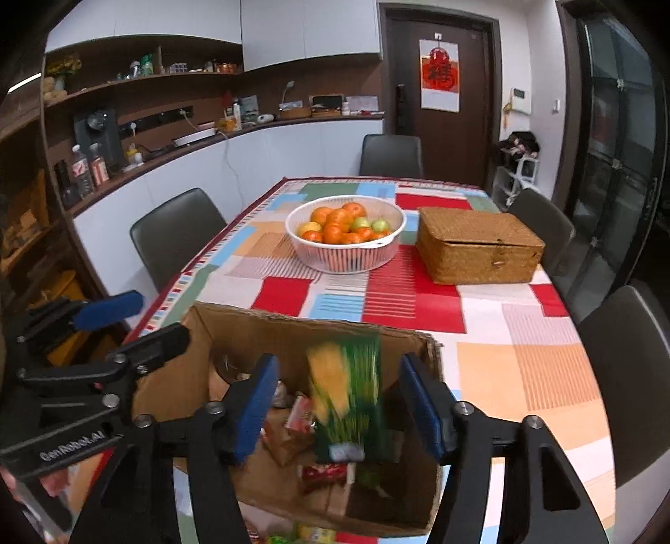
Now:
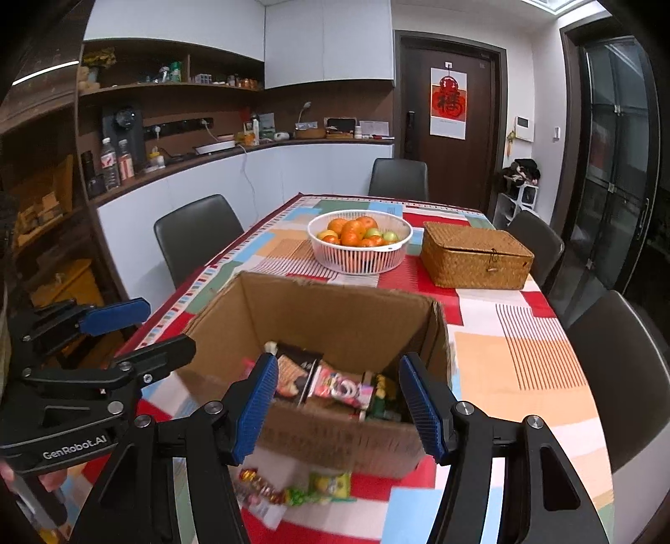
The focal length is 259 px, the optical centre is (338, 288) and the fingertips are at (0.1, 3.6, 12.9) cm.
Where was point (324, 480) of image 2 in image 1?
[307, 528]
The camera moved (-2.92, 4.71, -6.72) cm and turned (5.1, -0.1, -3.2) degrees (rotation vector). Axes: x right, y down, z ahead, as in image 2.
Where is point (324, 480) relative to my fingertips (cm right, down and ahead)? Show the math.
Same point in image 1: (307, 528)
Lens distortion: too large to triangulate
Depth by eye ~ 21.6 cm
Right of the camera ~ -1.5 cm
Down from the camera ~ 20.1 cm
Offset = (right, down, depth) - fingertips = (-1.5, 20.1, 21.6) - (0.1, 3.6, 12.9) = (-1.6, 16.5, 8.7) cm
Between the fingers? no
